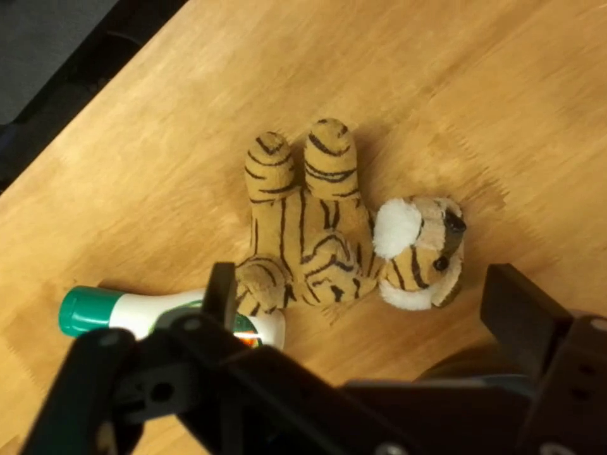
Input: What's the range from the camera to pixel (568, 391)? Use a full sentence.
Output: The camera depth at pixel (568, 391) is 3.5 inches.
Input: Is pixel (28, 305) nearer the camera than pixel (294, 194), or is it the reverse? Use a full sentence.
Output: Between pixel (28, 305) and pixel (294, 194), the lens is nearest to pixel (294, 194).
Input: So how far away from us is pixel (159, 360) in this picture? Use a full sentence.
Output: The estimated depth of pixel (159, 360) from the camera is 4.3 inches.
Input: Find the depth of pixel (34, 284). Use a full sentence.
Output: The camera is separated from pixel (34, 284) by 13.4 inches.
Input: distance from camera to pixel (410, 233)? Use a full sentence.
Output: The camera depth at pixel (410, 233) is 9.2 inches.
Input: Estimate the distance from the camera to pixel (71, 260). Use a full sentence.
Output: From where the picture was taken, pixel (71, 260) is about 13.1 inches away.
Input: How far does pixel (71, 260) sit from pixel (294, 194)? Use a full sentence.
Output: The real-world distance between pixel (294, 194) and pixel (71, 260) is approximately 7.2 inches.
